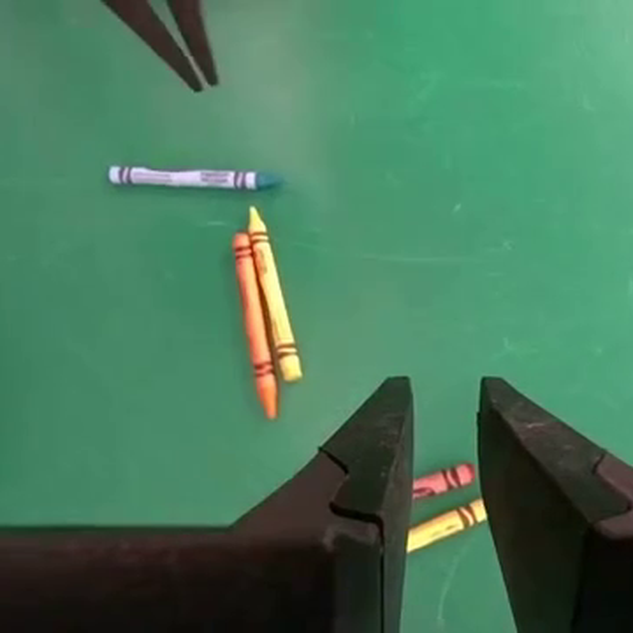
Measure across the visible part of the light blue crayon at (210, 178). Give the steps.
Actual size ~ 9.0 cm
Edge pixels: (107, 175), (278, 181)
Apparent size = sqrt((278 - 107)**2 + (181 - 175)**2) = 171 px
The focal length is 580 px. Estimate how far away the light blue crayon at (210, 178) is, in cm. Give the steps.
Depth = focal length * actual size / apparent size = 580 * 9.0 / 171 = 30.5 cm
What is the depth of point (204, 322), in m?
0.277
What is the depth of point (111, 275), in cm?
28.6
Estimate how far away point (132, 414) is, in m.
0.263
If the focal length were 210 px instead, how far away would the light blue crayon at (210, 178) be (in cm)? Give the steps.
Depth = focal length * actual size / apparent size = 210 * 9.0 / 171 = 11.1 cm
